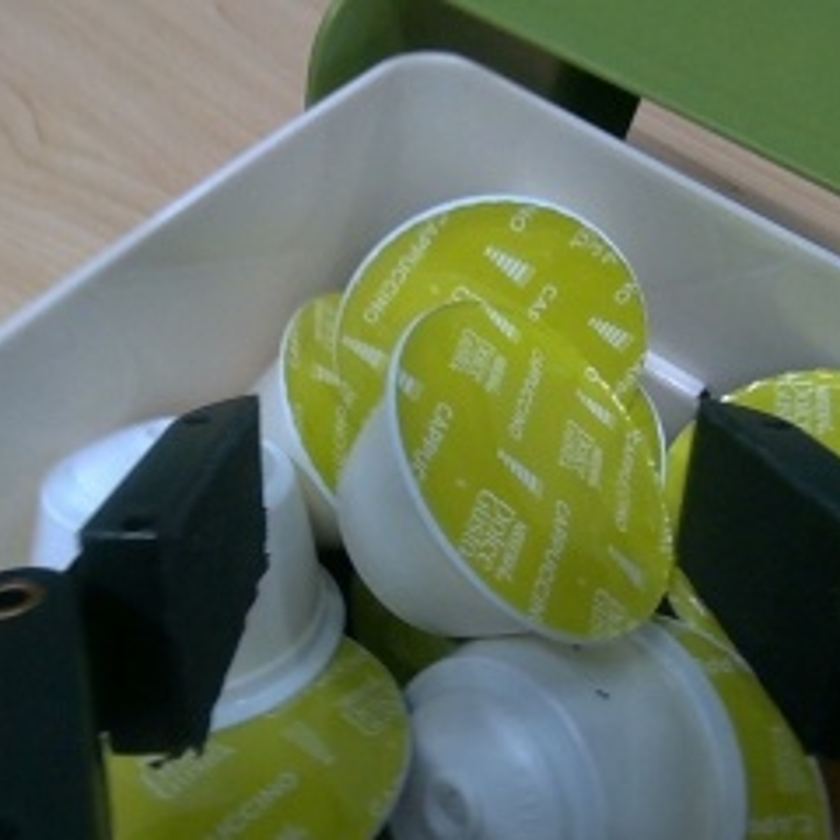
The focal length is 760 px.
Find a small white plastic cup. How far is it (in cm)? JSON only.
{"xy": [575, 743], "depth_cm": 9.7}
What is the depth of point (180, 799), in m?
0.096
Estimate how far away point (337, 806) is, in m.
0.095
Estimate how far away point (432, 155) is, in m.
0.144
